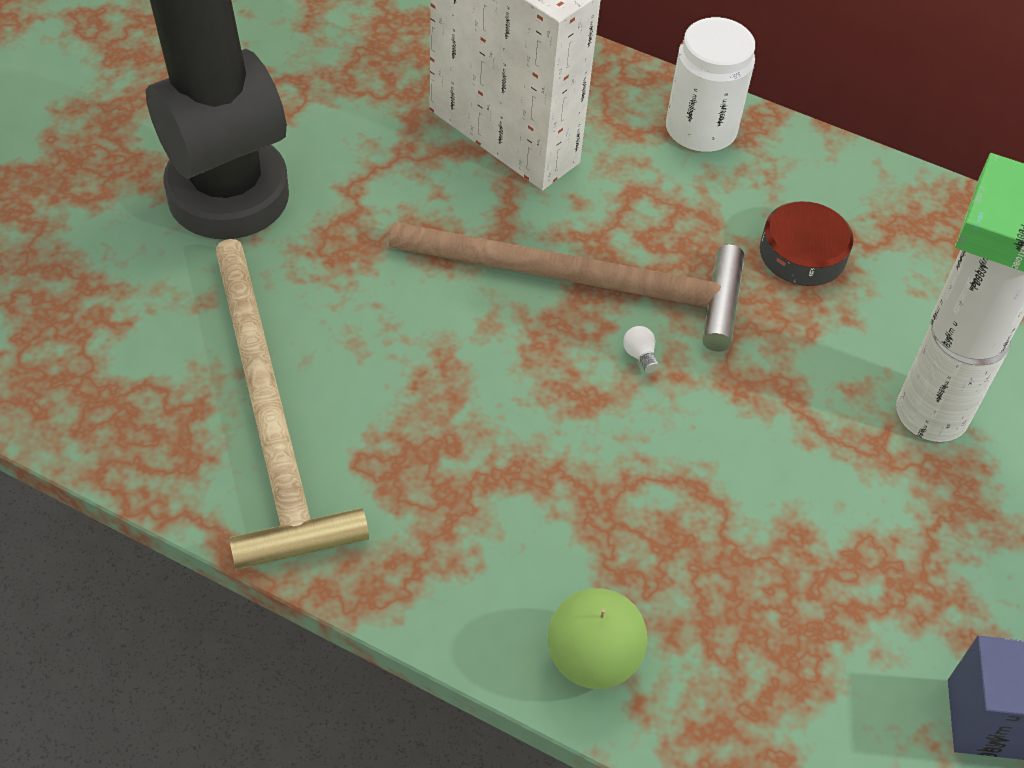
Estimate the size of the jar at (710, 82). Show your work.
Actual span ≈ 13.2 cm
Edges: (695, 150), (725, 19)
Span in pixels = √((725 − 695)² + (150 − 19)²) = 134 px
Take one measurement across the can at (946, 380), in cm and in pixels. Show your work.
Actual span ≈ 6.4 cm
Edges: (912, 365), (983, 397)
Span in pixels = √((983 − 912)² + (397 − 365)²) = 78 px
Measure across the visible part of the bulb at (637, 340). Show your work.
Actual span ≈ 3.7 cm
Edges: (628, 330), (656, 360)
Span in pixels = √((656 − 628)² + (360 − 330)²) = 41 px
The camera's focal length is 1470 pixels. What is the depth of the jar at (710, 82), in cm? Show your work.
Distance from the camera = focal length × actual span / span in pixels = 1470 × 13.2 / 134 = 144.8 cm
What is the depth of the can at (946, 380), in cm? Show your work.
Distance from the camera = focal length × actual span / span in pixels = 1470 × 6.4 / 78 = 120.6 cm
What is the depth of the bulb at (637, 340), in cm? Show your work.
Distance from the camera = focal length × actual span / span in pixels = 1470 × 3.7 / 41 = 132.7 cm
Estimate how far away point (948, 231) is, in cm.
145.4
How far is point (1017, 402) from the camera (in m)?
1.332
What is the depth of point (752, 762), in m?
1.115
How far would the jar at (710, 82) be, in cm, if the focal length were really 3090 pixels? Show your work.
Distance from the camera = focal length × actual span / span in pixels = 3090 × 13.2 / 134 = 304.4 cm
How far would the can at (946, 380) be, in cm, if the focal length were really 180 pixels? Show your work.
Distance from the camera = focal length × actual span / span in pixels = 180 × 6.4 / 78 = 14.8 cm
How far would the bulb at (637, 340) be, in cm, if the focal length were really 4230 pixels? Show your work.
Distance from the camera = focal length × actual span / span in pixels = 4230 × 3.7 / 41 = 381.7 cm
